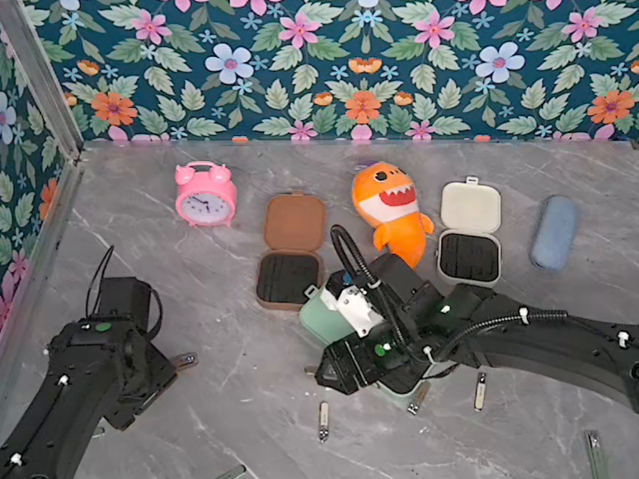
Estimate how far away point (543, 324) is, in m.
0.57
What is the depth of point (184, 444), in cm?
86.0
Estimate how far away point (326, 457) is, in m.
0.85
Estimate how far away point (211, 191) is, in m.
1.04
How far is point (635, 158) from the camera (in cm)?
123.2
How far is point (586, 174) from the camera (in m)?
1.19
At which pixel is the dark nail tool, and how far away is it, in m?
(231, 474), 0.833 m
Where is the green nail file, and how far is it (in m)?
(599, 469), 0.829 m
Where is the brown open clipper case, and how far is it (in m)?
(289, 266), 1.034 m
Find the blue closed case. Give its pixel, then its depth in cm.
(560, 217), 109.2 cm
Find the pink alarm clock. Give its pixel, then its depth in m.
(206, 193), 1.044 m
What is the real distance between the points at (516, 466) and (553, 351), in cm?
37.2
